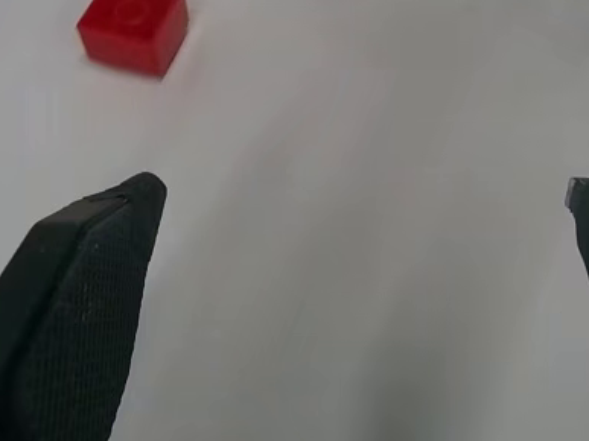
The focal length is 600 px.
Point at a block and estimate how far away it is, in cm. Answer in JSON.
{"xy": [131, 20], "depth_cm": 22.9}
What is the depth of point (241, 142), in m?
0.225
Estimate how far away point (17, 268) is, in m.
0.069
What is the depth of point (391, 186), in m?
0.213
